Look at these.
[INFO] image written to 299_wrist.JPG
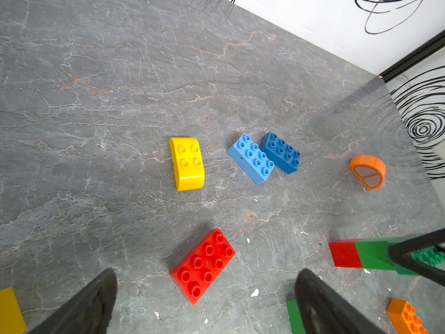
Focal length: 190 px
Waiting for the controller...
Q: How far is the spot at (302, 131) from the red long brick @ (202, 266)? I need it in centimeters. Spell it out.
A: Thirty centimetres
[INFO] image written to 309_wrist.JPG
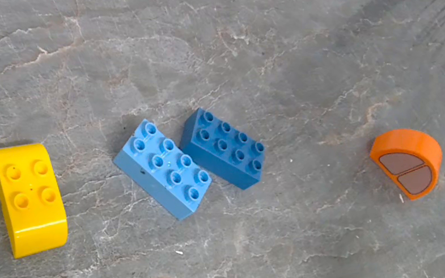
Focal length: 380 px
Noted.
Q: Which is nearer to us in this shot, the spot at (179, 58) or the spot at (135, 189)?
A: The spot at (135, 189)
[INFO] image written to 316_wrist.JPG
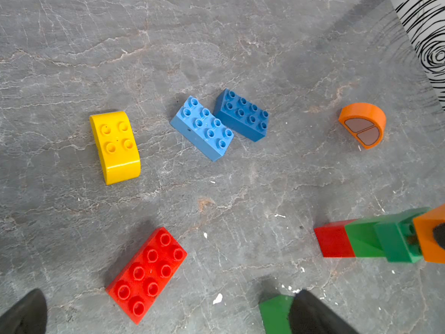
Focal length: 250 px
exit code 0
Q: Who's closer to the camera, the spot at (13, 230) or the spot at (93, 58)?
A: The spot at (13, 230)
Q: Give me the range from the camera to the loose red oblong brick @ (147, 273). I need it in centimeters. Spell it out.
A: Twenty centimetres
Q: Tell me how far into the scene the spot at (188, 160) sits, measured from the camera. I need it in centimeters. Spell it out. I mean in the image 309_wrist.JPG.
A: Twenty-seven centimetres
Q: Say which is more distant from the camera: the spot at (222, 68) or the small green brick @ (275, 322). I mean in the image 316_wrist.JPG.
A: The spot at (222, 68)
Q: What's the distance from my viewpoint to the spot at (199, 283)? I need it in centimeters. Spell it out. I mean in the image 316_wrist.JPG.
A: Twenty-four centimetres
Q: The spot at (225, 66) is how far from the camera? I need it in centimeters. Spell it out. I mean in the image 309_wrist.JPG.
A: Thirty-seven centimetres
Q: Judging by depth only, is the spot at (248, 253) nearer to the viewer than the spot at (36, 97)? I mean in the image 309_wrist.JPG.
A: No
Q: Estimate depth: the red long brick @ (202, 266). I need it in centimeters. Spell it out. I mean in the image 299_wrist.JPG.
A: Eighteen centimetres
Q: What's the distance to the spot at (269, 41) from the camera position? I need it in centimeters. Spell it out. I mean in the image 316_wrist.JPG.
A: Forty centimetres
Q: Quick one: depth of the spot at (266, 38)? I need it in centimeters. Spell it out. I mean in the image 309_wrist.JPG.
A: Forty-three centimetres
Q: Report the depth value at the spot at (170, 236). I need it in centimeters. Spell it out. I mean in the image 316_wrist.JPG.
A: Twenty-two centimetres
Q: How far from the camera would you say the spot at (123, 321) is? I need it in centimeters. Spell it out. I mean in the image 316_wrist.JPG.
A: Nineteen centimetres
